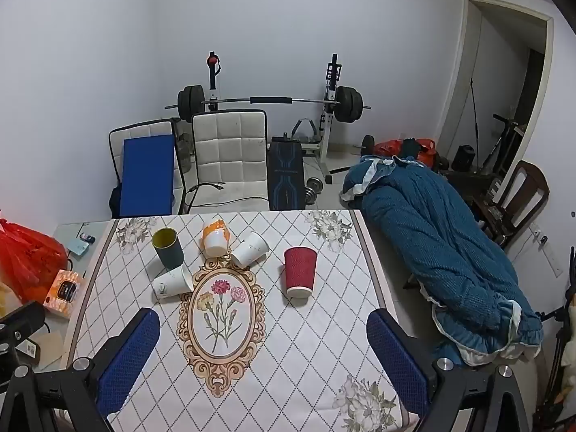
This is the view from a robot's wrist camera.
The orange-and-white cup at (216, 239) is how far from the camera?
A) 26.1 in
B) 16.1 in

A

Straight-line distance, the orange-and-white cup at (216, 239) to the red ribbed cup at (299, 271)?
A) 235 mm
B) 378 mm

A

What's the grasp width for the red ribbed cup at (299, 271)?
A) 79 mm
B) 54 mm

A

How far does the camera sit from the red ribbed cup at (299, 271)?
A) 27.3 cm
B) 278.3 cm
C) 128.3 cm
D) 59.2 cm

D

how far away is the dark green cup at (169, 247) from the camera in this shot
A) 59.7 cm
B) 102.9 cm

A

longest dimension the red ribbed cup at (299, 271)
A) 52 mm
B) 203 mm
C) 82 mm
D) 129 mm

D

